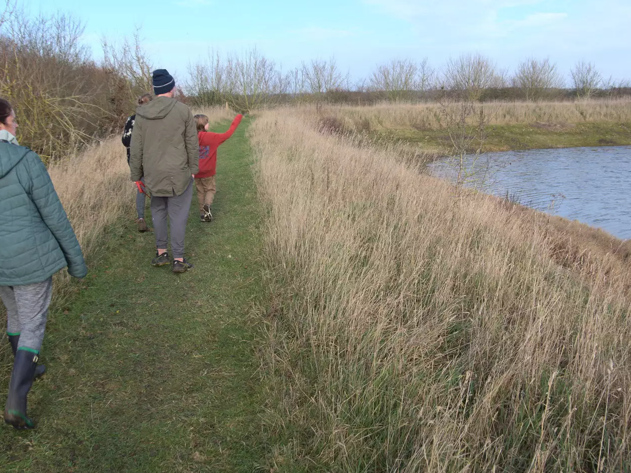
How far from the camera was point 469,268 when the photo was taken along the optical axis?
458 cm

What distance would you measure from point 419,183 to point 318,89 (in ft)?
119

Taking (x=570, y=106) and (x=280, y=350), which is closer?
(x=280, y=350)

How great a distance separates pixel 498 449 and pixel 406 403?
596 millimetres

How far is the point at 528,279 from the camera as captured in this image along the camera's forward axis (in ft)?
13.9

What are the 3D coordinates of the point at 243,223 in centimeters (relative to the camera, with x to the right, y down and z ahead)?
(-114, -21, 698)

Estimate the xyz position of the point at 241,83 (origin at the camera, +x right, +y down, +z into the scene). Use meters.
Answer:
(-6.52, -13.53, 38.60)

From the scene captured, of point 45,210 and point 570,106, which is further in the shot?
point 570,106

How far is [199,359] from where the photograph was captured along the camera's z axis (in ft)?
11.5

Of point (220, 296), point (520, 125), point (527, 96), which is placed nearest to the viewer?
point (220, 296)

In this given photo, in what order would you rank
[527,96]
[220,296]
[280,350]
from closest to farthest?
[280,350] < [220,296] < [527,96]

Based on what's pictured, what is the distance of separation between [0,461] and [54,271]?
1101 mm

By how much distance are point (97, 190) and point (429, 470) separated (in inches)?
267

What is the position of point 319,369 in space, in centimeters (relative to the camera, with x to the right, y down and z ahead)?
(3, 96, 315)

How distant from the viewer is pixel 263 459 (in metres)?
2.57

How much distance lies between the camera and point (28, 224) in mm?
2723

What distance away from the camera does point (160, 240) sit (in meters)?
5.20

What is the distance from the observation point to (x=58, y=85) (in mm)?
10905

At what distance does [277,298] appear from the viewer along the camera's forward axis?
427 cm

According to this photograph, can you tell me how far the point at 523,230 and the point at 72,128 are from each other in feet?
30.9

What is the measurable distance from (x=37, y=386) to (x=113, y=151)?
9132 millimetres

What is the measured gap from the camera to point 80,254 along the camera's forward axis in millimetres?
3036

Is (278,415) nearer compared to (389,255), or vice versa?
(278,415)
